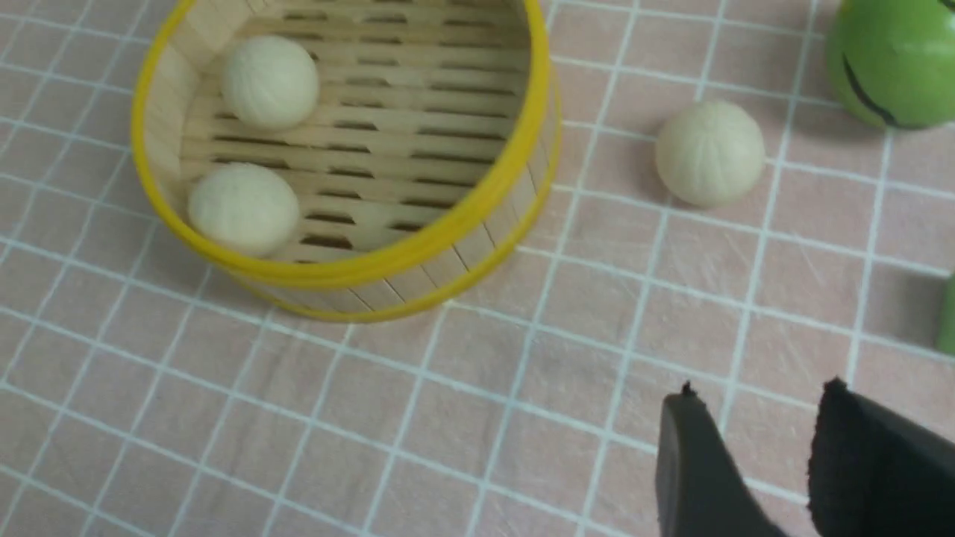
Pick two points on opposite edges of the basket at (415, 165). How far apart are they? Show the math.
Actual size: about 21.6 cm
Edge pixels: (135, 161), (556, 161)
Size in pixels = 556 - 135 = 421 px
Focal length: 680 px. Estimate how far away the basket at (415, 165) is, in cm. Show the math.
Distance = focal length * actual size / size in pixels = 680 * 21.6 / 421 = 34.9 cm
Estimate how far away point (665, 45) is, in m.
0.386
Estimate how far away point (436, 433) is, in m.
0.334
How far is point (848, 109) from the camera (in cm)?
32.8
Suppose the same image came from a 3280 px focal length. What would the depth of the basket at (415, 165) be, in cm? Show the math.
Distance = focal length * actual size / size in pixels = 3280 * 21.6 / 421 = 168.3 cm
